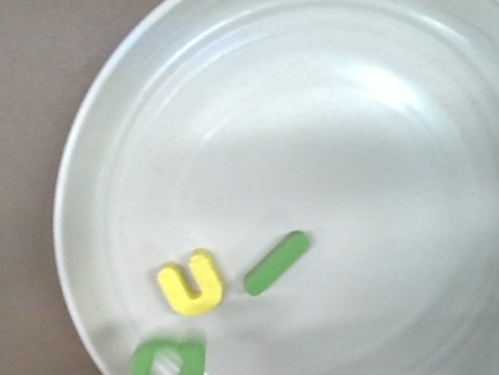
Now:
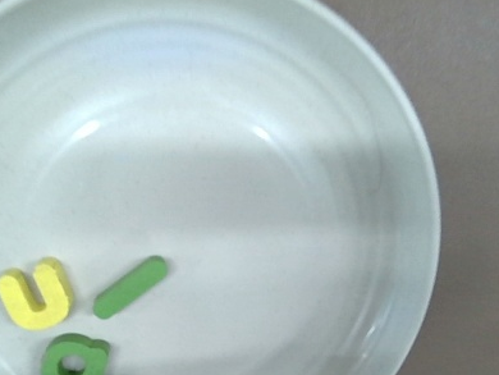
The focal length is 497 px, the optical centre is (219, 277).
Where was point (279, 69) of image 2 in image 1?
[398, 30]
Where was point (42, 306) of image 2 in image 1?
[198, 293]
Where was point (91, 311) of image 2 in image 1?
[242, 290]
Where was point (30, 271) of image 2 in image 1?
[185, 263]
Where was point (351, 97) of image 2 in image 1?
[477, 43]
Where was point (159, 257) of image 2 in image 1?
[299, 232]
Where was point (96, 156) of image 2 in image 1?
[232, 146]
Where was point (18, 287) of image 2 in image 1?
[176, 278]
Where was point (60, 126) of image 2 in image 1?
[198, 123]
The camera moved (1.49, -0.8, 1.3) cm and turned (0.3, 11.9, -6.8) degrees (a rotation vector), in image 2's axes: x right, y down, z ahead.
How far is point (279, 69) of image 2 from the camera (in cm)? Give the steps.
In image 1: (398, 30)
Lens distortion: small
Without the rotation = (398, 30) rotated by (-0.3, -11.9, 6.8) degrees = (314, 62)
Parallax in x = 314 - 279 = 35 px
Pixels from centre = 314 - 219 = 95 px
Depth = (focal length * move right - pixels from centre * move ahead) / parallax = (497 * 1.49 - 95 * 1.3) / 35 = (740.53 - 123.5) / 35 = 617.03 / 35 = 17.6 cm
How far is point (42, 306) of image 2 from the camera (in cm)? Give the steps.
In image 1: (198, 293)
Lens distortion: small
Without the rotation = (198, 293) rotated by (-0.3, -11.9, 6.8) degrees = (90, 287)
Parallax in x = 90 - 42 = 48 px
Pixels from centre = 90 - 219 = -129 px
Depth = (focal length * move right - pixels from centre * move ahead) / parallax = (497 * 1.49 - (-129) * 1.3) / 48 = (740.53 - (-167.7)) / 48 = 908.23 / 48 = 18.9 cm
